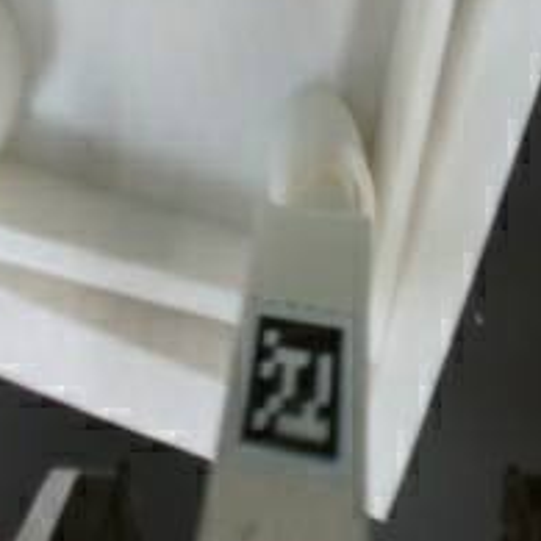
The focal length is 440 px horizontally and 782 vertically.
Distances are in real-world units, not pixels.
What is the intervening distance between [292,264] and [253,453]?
0.031 meters

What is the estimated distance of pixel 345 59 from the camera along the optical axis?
0.147 metres

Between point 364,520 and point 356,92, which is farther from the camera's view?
point 356,92

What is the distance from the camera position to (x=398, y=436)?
0.521 feet

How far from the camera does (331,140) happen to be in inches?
5.14

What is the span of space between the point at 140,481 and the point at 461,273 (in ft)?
0.479

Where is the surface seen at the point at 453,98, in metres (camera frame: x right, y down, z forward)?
(0.052, -0.027, 0.123)

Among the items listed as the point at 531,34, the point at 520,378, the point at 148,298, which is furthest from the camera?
the point at 520,378

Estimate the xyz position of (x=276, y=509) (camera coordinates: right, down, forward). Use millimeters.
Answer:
(1, 25, 82)

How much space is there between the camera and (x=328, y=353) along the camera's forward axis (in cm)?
9.6

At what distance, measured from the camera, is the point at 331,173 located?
0.129 m

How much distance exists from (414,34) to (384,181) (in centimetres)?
2.8

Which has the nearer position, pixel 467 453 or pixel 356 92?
pixel 356 92

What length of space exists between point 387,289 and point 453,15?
0.164 ft

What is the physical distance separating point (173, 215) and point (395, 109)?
0.265 ft

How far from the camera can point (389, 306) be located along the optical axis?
0.469 feet

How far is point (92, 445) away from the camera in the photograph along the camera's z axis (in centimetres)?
19.6

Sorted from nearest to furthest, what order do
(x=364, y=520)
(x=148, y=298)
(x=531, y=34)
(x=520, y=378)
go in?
(x=364, y=520) < (x=531, y=34) < (x=148, y=298) < (x=520, y=378)

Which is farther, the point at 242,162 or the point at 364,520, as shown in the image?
the point at 242,162

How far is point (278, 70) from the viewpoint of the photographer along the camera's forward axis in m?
0.148

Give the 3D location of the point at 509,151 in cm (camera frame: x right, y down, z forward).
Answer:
(7.0, -2.0, 12.6)

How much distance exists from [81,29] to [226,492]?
4.12 inches

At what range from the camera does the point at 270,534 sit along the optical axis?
0.081 metres
